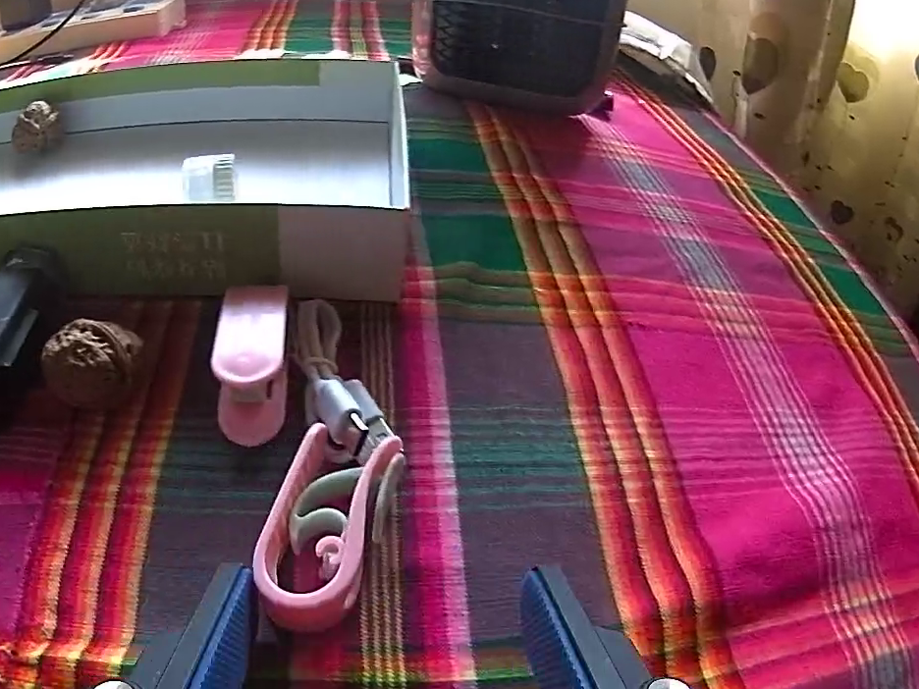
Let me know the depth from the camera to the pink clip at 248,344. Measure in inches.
5.8 inches
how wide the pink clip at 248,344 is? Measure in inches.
0.7 inches
